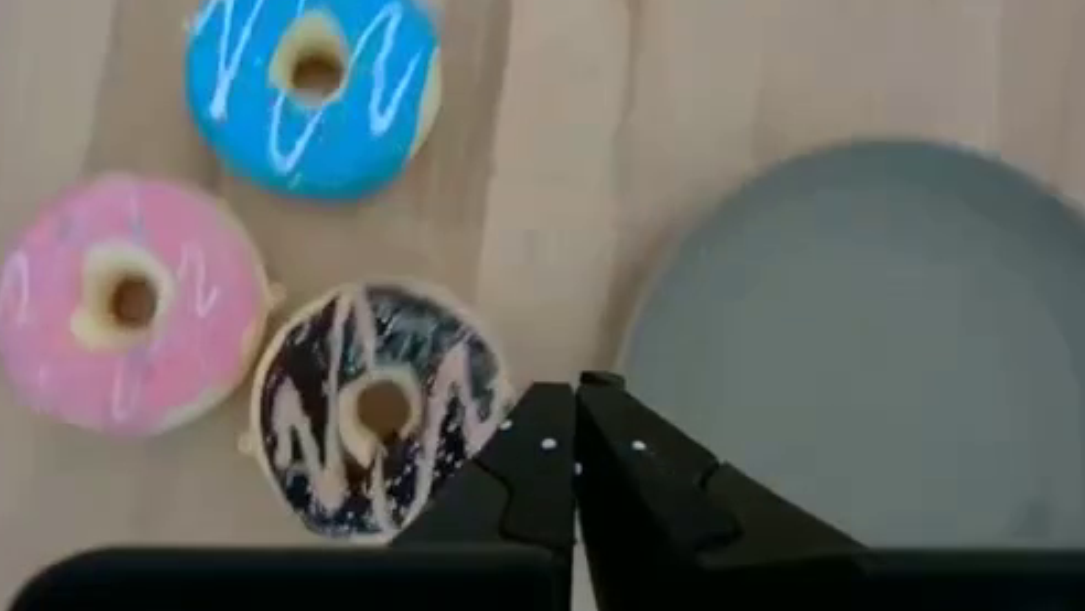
Q1. As the camera sees it, on which side, left or right, is the blue donut located at column 314, row 5 free to be touched without a sideways swipe also catching the pink donut located at column 133, row 296?
A1. right

Q2. Keeping the blue donut located at column 314, row 5 visible while masking the pink donut located at column 133, row 296, from which side of the image should a card slide in: left or right?
A2. left

